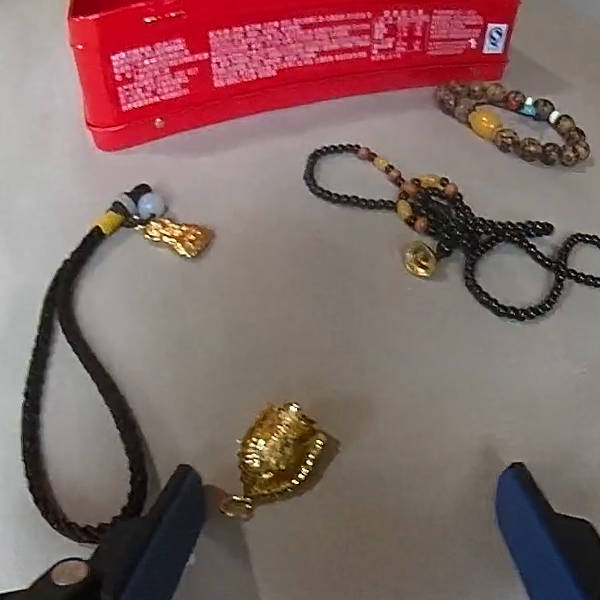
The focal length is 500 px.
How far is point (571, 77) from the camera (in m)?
0.295
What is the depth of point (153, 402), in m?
0.128
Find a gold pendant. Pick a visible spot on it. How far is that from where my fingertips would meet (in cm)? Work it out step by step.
Where the fingertips would meet: pixel (348, 468), depth ≈ 13.1 cm
Gold pendant: pixel (279, 451), depth ≈ 11.7 cm
Forward = object depth - fingertip depth = 11.7 - 13.1 = -1.4 cm
Right of the fingertips ≈ -1.6 cm
Down from the fingertips ≈ -0.8 cm
Total distance = √(forward² + right² + down²) = √((-1.4)² + (-1.6)² + (-0.8)²) = 2.3 cm
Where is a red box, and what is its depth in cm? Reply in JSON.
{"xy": [188, 31], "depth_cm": 17.4}
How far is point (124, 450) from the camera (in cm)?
11.8
